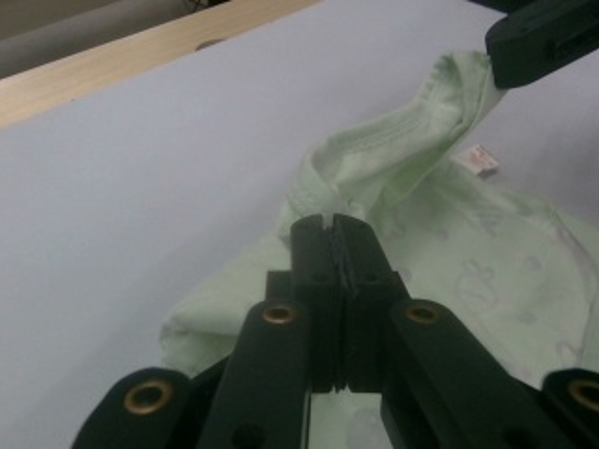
<question>What is the true 3D distance from the cloth seen at <472, 272> to the spot at <277, 45>? Round it.</question>
<answer>26 cm.</answer>
<question>From this vantage point, how far off is the spot at <571, 113>? Round it.</question>
<answer>31 cm.</answer>
<question>Assess if the cloth seen at <472, 272> is at a larger distance from the camera than the spot at <277, 45>.</question>
<answer>No.</answer>
<question>the depth at the spot at <581, 274>? Round it.</question>
<answer>21 cm.</answer>
